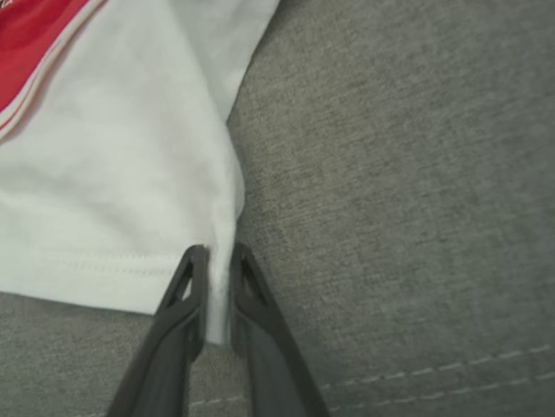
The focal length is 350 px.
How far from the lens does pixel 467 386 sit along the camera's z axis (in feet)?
0.292

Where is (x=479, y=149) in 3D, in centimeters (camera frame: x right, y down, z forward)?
(4.8, -1.4, 9.8)

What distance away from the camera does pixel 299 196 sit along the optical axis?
10.7 centimetres

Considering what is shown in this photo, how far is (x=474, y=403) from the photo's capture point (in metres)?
0.089

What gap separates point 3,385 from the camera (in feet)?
0.401

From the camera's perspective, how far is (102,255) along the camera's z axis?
0.108 meters

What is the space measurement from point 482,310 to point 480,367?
13 millimetres

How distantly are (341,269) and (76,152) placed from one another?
0.309 feet

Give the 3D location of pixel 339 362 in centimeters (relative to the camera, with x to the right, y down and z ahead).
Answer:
(1.6, 4.0, 9.6)

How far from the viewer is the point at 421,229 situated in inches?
3.83

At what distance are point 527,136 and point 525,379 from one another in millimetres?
56

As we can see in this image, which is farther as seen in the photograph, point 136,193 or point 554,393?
point 136,193

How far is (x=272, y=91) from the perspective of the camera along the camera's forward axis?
11.9 cm

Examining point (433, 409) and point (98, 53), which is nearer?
point (433, 409)

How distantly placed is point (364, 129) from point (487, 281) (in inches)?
1.91

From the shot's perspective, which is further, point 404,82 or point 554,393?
point 404,82

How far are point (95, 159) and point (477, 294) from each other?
0.377 feet

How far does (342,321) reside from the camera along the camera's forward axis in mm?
97

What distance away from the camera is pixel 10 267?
0.369 ft

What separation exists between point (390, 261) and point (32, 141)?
12.4 centimetres

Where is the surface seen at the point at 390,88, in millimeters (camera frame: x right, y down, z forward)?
(31, -33, 108)
